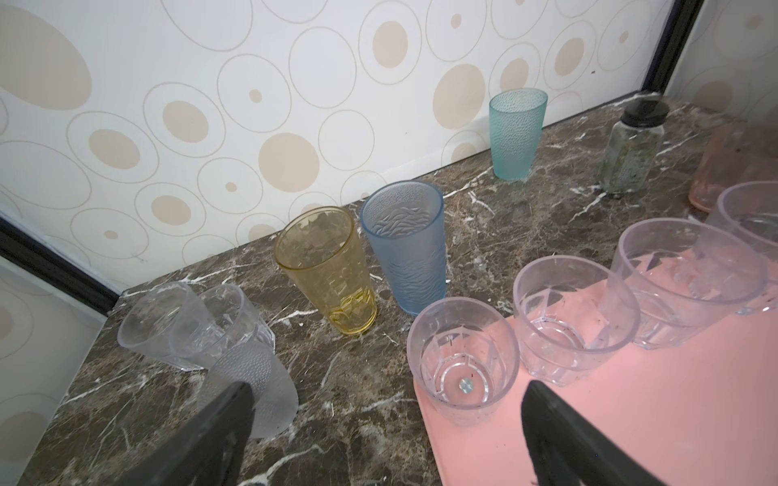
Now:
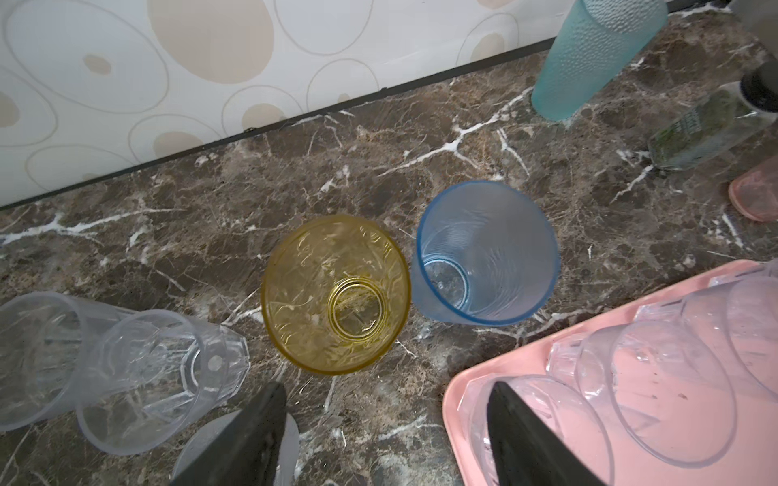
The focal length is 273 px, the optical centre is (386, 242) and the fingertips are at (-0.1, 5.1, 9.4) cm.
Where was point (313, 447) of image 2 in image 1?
[307, 416]
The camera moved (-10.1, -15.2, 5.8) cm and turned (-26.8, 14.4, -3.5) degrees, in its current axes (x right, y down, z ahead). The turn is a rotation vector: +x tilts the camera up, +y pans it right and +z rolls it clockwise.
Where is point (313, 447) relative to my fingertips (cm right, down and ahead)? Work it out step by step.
Match in image 1: (307, 416)
Lens distortion: small
With the camera's turn undone = (307, 416) rotated by (26.8, -14.4, 3.5) degrees = (238, 271)
Parallax in y = 271 - 447 = -176 px
Pixels from centre = 271 - 242 = 29 px
Depth = (focal length × move down - pixels from centre × move ahead) / parallax = (273 × (-15.2) - 29 × 5.8) / (-176) = (-4149.6 - 168.2) / (-176) = -4317.8 / (-176) = 24.5 cm
Right of the camera ≈ -6.5 cm
Down from the camera ≈ 17.2 cm
Offset = (right, down, depth) - fingertips = (-6.5, 17.2, 24.5) - (-0.1, 5.1, 9.4) = (-6.4, 12.1, 15.1) cm
Between the fingers? no
